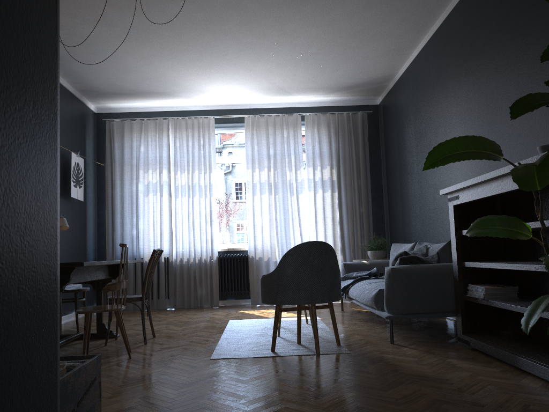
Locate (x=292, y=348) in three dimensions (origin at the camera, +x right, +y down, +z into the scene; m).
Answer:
(0.14, 1.03, 3.63)

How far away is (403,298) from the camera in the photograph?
3634mm

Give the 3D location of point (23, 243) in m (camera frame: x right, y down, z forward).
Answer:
(-0.67, 0.08, 1.27)

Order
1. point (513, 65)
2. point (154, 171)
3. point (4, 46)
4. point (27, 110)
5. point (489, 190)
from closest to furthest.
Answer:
point (4, 46)
point (27, 110)
point (489, 190)
point (513, 65)
point (154, 171)

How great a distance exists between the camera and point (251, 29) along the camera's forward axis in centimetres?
482

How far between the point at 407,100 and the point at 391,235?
198cm

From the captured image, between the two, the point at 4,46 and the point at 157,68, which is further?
the point at 157,68

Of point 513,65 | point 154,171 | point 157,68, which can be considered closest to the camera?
point 513,65

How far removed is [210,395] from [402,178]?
174 inches

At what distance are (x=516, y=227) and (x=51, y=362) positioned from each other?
1.51m

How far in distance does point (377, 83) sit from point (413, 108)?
1.03 m

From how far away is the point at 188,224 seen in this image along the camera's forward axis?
6.87 m

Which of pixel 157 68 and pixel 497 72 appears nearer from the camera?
pixel 497 72

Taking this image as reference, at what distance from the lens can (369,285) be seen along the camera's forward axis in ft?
15.1

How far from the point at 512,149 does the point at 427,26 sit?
202 centimetres

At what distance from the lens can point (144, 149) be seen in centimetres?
696

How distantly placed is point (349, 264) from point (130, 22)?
355 centimetres

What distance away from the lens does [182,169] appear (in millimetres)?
6911

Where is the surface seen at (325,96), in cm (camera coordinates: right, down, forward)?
(74, -172, 697)

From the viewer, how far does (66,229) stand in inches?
181

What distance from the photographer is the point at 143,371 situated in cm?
309

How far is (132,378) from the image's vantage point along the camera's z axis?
2919mm

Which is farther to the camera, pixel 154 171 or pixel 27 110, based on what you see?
pixel 154 171
